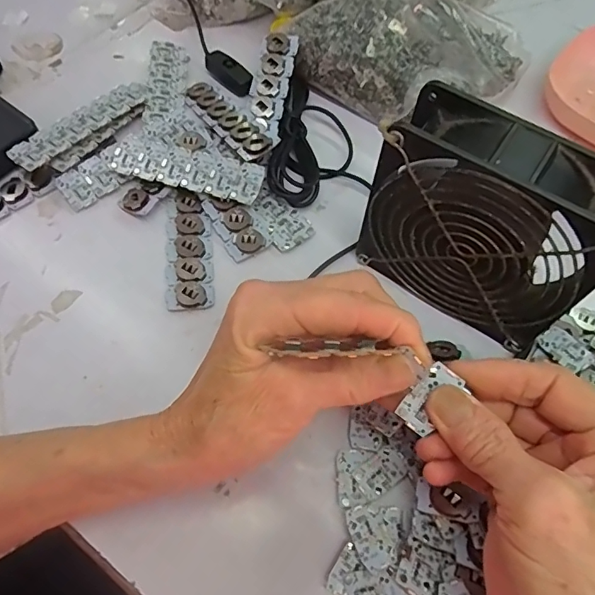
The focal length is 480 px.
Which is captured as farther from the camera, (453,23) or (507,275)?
(453,23)

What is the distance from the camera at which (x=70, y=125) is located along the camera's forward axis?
34.6 centimetres

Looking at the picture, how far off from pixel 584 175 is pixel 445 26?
0.218 metres

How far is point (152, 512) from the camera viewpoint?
0.819ft

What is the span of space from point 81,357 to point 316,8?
0.309 meters

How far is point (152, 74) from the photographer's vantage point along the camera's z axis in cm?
38.7

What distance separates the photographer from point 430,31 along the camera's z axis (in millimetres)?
373

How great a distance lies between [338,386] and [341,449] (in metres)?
0.084

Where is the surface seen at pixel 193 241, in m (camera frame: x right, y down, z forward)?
(-0.069, -0.037, 0.319)

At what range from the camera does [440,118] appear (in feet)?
0.790

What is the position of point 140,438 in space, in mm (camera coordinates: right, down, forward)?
(-66, 60, 204)

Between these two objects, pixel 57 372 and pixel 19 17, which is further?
pixel 19 17

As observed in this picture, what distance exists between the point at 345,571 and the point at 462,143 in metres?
0.216

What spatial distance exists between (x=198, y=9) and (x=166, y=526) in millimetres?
413

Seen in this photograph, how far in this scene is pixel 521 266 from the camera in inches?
9.29

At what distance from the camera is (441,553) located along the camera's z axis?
0.234m

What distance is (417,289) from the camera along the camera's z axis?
0.996 ft

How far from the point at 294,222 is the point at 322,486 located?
0.170 meters

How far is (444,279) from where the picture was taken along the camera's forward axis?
0.280 m

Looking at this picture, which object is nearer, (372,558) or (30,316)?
(372,558)

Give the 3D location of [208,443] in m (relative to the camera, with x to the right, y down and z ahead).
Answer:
(-0.035, 0.057, 0.188)

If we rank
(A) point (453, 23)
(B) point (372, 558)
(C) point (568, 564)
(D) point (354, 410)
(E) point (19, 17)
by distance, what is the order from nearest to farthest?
(C) point (568, 564) < (B) point (372, 558) < (D) point (354, 410) < (A) point (453, 23) < (E) point (19, 17)

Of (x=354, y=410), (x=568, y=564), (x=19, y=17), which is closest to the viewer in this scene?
(x=568, y=564)
